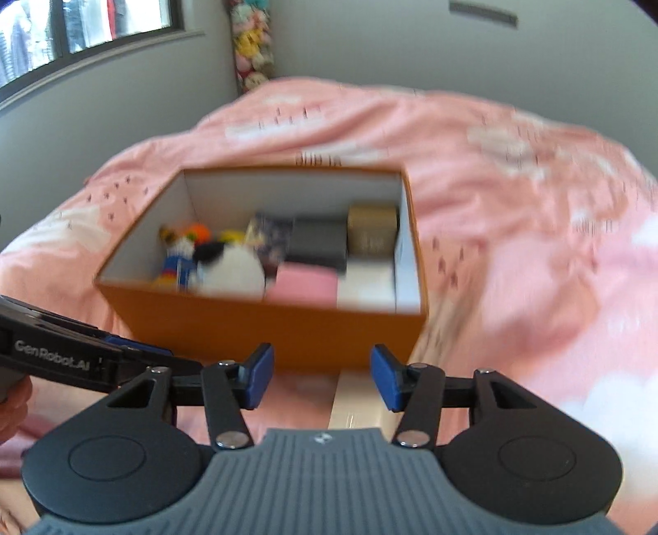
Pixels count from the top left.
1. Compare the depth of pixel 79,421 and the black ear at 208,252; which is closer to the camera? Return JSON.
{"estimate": "pixel 79,421"}
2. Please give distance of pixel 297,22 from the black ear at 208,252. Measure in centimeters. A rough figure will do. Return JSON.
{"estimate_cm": 206}
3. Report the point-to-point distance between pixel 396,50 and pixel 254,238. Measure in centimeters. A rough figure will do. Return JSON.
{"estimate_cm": 179}
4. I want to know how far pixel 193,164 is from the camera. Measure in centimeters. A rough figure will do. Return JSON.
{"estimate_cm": 51}
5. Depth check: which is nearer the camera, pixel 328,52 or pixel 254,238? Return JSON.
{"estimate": "pixel 254,238"}
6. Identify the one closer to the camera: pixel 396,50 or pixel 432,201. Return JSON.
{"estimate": "pixel 432,201"}
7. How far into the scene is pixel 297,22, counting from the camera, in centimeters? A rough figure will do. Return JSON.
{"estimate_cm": 149}
